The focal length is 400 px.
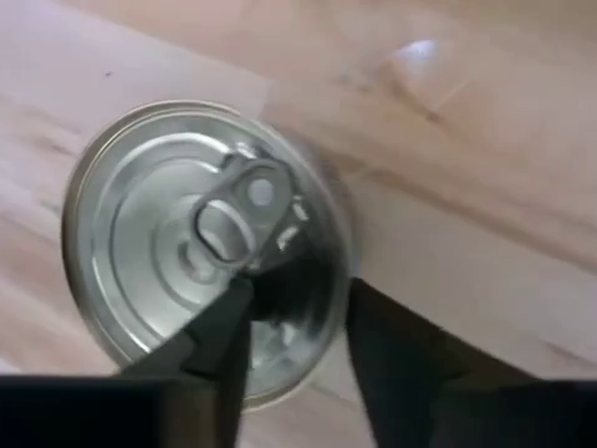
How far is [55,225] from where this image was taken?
167 millimetres

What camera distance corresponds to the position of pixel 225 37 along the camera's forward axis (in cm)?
13.2

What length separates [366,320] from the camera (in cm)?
8.8

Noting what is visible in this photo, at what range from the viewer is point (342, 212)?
0.443ft

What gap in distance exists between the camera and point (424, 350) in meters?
0.068

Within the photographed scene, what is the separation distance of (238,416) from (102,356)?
0.397 feet

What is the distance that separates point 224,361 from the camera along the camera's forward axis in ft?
0.210

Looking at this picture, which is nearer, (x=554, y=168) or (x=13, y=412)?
(x=13, y=412)

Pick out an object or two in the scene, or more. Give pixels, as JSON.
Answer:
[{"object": "low can", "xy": [204, 243]}]

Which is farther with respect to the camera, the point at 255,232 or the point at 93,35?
the point at 93,35

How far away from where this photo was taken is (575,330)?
0.413 feet

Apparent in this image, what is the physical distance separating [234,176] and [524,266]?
0.090 meters

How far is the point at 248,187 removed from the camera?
0.381 feet

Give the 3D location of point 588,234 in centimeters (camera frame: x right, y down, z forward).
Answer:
(8.1, 0.3, 12.0)

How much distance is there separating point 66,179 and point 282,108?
0.320 feet

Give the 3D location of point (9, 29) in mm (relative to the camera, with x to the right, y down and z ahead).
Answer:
(-117, -79, 152)

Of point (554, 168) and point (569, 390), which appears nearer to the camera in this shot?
point (569, 390)
